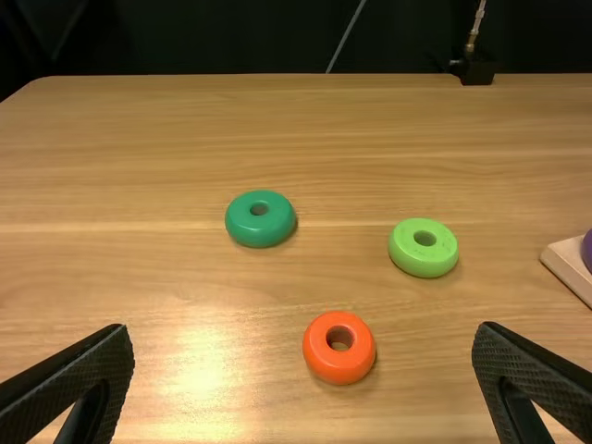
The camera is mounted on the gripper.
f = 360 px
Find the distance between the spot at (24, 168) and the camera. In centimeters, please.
Around 37.7 centimeters.
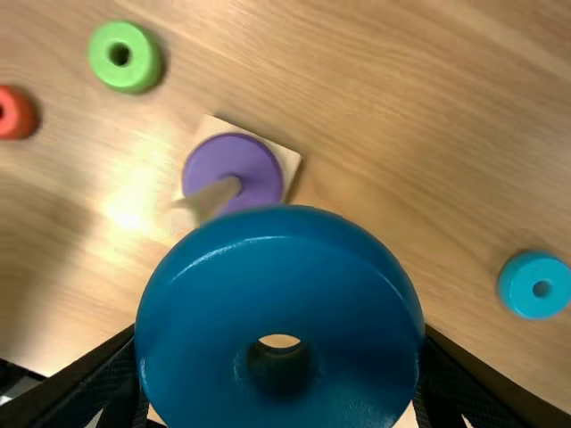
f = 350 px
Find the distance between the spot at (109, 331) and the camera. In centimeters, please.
Around 32.5 centimeters.
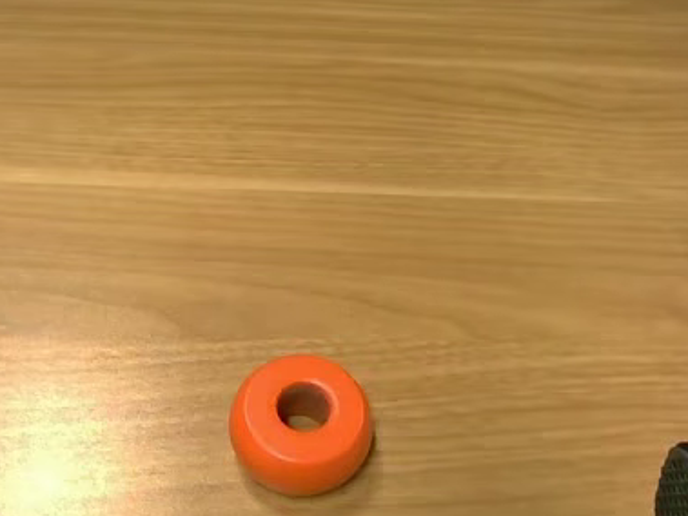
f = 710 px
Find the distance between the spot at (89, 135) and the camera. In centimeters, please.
Around 31.3 centimeters.
